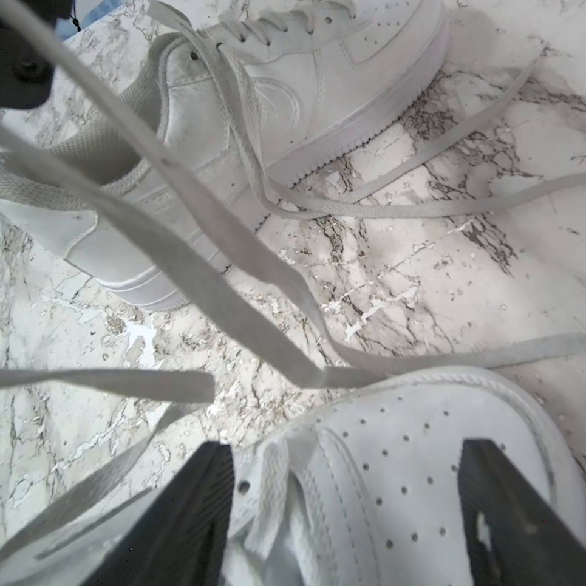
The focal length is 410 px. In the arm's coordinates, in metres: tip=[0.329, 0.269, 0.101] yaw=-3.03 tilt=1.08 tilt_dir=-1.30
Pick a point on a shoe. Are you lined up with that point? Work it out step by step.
Shoe: pixel (342, 59)
Spot straight below the gripper: (365, 480)
Error right in the picture: about -0.008 m
Error up in the picture: about 0.195 m
Picture right, in the arm's axes = (cos(yaw), sin(yaw)) = (cos(-3.03), sin(-3.03)) = (-0.994, -0.111)
Picture up, in the arm's axes = (-sin(yaw), cos(yaw)) = (0.111, -0.994)
Move = error right * picture right + error up * picture up = -0.008 * (-0.994, -0.111) + 0.195 * (0.111, -0.994) = (0.030, -0.193) m
Goal = tip + move = (0.329, 0.269) + (0.030, -0.193) = (0.359, 0.076) m
Length of the move = sqrt(0.030^2 + (-0.193)^2) = 0.195 m
Lined up (within 0.02 m)? 0.195 >= 0.02, so no
